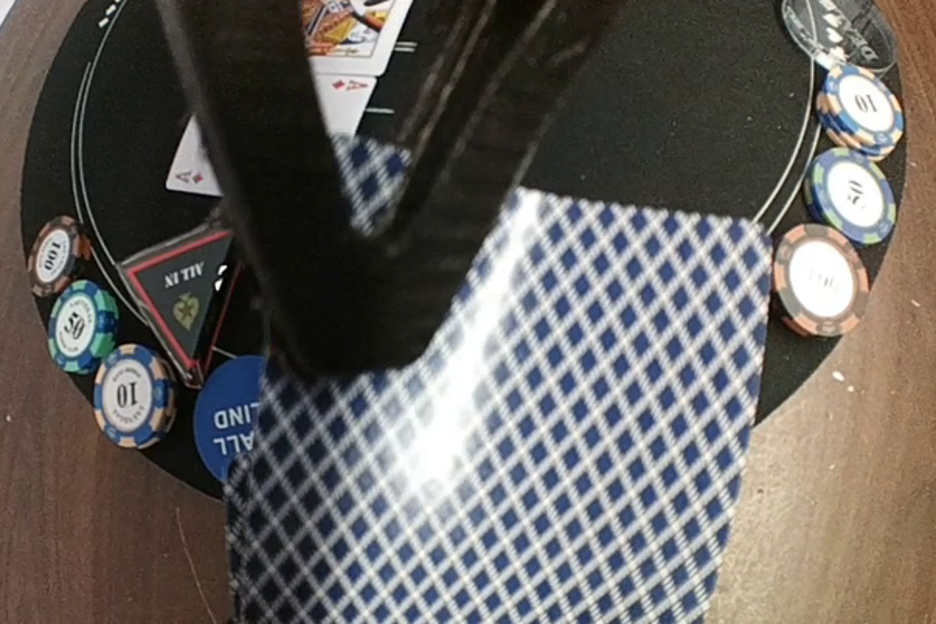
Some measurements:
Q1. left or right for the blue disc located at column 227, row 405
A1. left

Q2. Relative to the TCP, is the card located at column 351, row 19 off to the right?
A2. no

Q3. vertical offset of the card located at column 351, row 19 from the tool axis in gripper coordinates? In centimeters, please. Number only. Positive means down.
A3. -12.6

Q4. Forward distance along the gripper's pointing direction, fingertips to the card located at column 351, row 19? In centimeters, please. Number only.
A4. 17.9

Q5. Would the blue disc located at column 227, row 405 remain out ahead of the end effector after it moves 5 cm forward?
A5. yes

